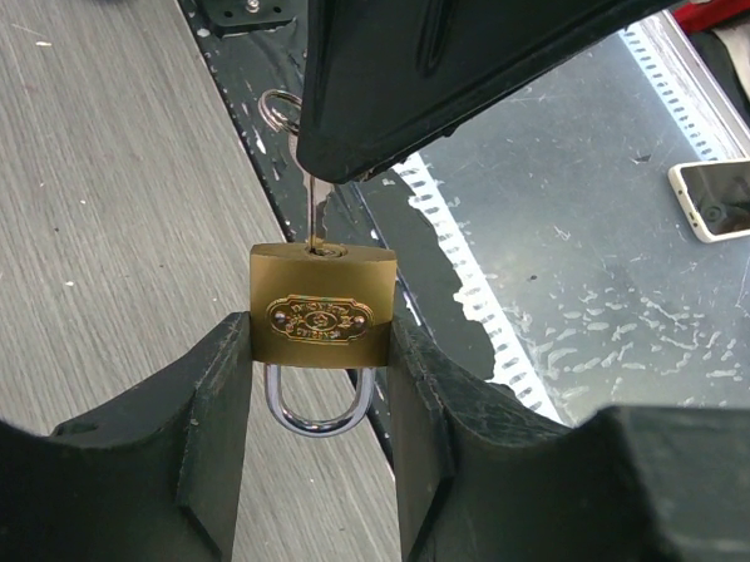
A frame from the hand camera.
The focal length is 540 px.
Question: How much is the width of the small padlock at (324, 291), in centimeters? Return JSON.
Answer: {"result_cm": 3.5}

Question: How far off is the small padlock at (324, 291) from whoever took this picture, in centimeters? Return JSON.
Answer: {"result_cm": 13.3}

